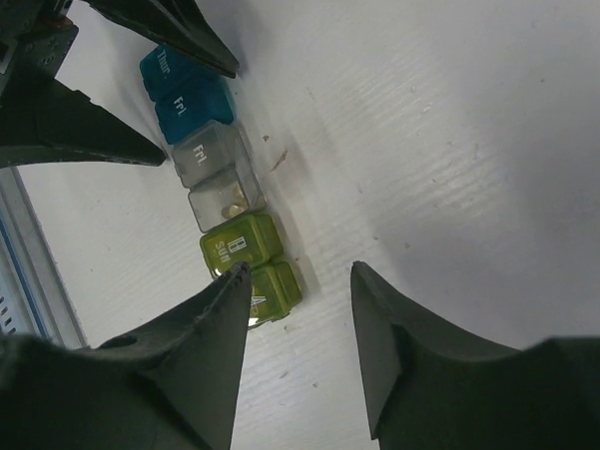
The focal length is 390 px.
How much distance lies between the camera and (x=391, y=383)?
80mm

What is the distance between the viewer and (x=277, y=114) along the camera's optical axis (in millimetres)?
223

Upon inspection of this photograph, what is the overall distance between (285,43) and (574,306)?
19.4cm

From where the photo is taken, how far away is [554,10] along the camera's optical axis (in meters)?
0.158

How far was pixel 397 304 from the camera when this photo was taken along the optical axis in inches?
3.89

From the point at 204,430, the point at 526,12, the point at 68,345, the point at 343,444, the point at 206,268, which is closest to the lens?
the point at 204,430

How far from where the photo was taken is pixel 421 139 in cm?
18.7

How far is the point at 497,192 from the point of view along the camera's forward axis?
173 mm

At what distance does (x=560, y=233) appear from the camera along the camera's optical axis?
0.163m

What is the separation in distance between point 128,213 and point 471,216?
0.764 ft

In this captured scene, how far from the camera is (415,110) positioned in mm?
187

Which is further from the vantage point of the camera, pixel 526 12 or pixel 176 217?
pixel 176 217

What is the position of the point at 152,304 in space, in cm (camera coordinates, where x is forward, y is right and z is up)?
(28.2, -10.7, -5.8)

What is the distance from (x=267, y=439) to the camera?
9.58 inches

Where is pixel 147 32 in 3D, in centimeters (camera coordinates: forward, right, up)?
(17.8, -7.0, 8.9)

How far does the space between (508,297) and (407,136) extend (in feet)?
0.291

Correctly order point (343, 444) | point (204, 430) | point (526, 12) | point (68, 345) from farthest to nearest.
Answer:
point (68, 345), point (343, 444), point (526, 12), point (204, 430)

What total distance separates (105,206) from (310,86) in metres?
0.188

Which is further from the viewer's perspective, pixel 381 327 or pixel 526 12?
pixel 526 12

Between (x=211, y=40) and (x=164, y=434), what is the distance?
198mm

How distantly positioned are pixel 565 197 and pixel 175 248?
22.6 centimetres

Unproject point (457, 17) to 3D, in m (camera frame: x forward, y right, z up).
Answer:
(0.175, 0.073, 0.095)

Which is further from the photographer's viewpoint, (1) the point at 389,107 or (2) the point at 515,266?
(1) the point at 389,107
